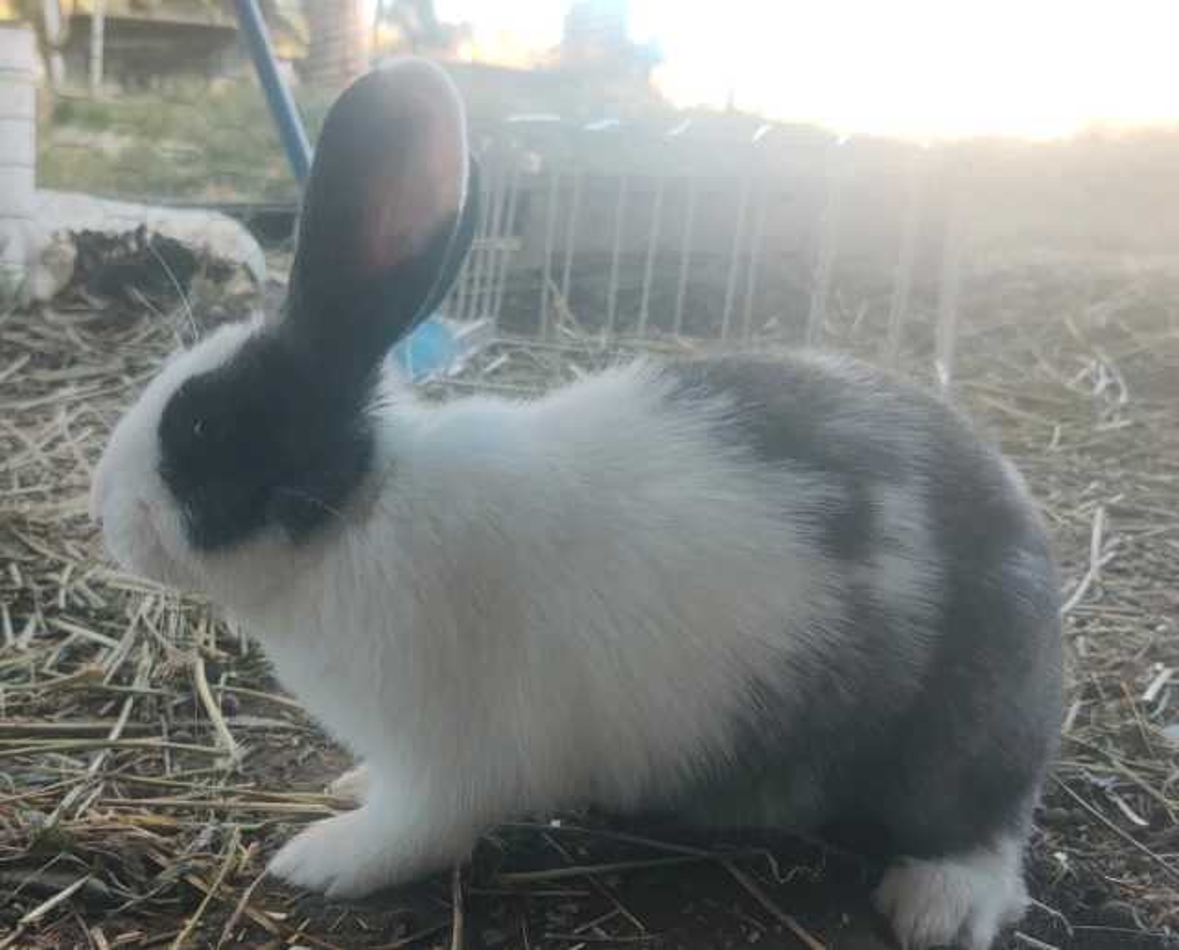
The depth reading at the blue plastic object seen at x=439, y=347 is 53.6in.
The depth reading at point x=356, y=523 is 29.9in.
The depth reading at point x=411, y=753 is 30.3in.
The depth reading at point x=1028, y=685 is 31.6in.
